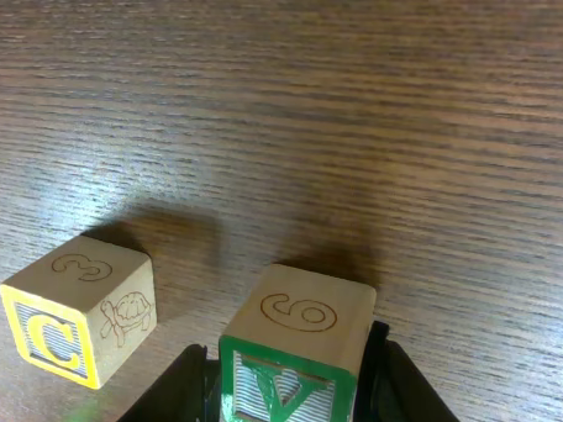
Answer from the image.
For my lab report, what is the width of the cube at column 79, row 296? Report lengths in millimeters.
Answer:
46
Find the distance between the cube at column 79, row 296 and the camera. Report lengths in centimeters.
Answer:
10.6
